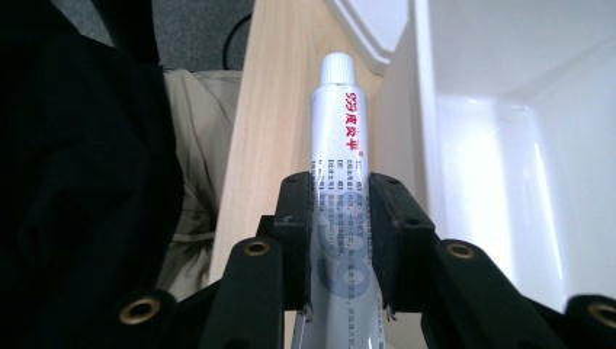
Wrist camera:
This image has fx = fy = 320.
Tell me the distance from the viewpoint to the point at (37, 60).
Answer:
0.262 meters.
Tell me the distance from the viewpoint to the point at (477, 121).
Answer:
0.294 meters.
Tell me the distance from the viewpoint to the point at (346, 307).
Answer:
0.077 meters.
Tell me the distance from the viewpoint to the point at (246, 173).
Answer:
0.264 meters.
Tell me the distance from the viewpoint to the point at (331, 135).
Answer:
0.104 meters.
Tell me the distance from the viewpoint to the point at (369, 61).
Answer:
0.302 meters.
